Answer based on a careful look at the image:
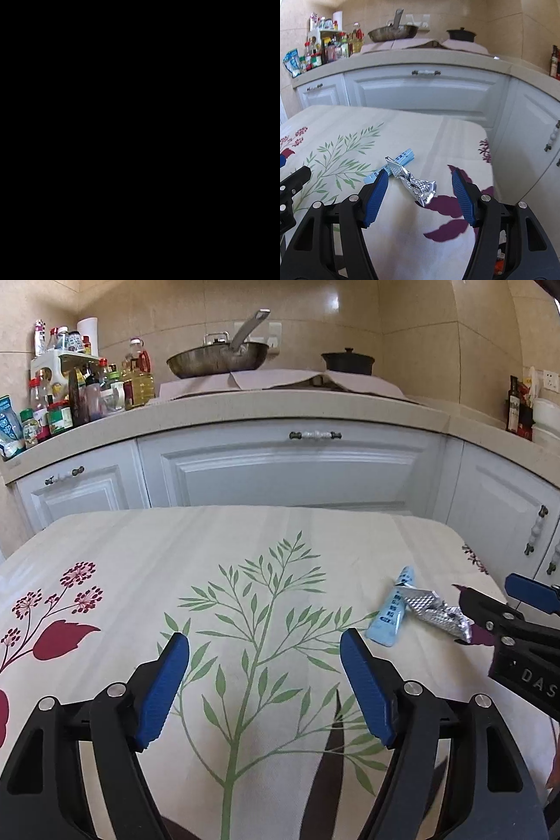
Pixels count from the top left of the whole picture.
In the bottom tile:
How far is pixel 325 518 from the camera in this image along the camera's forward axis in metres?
0.357

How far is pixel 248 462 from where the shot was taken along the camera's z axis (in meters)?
0.549

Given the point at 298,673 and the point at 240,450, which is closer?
the point at 298,673

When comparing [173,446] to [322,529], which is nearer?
[322,529]

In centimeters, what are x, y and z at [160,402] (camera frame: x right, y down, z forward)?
(-25.6, -35.2, 46.6)

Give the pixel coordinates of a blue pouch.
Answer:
(4, 427)

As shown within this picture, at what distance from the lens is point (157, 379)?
0.666m

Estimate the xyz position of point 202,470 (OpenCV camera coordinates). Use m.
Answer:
(-0.168, -0.198, 0.541)

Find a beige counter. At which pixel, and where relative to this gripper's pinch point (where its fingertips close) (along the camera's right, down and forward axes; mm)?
(282, 403), offset (17, -360, 346)

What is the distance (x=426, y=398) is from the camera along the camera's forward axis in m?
0.725

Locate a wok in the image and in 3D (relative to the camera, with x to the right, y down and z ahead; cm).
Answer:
(217,360), at (-15.6, -53.8, 54.5)

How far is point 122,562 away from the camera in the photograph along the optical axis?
0.903 feet

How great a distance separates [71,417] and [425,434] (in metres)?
0.917

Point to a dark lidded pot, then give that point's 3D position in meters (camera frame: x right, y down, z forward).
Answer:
[349,361], at (0.232, -0.637, 0.651)

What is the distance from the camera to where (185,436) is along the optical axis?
48.6cm

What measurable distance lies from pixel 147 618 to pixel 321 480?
514mm

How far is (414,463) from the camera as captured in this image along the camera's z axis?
61.9 cm

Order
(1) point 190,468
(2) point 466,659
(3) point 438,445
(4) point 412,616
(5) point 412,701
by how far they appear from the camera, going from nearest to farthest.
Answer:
(5) point 412,701, (2) point 466,659, (4) point 412,616, (1) point 190,468, (3) point 438,445

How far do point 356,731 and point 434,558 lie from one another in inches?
8.94

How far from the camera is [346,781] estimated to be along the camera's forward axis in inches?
4.07

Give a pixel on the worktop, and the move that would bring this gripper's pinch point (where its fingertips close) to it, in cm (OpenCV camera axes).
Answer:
(122,556), offset (-18.7, -4.5, 15.9)

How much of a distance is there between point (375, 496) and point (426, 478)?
18.1cm
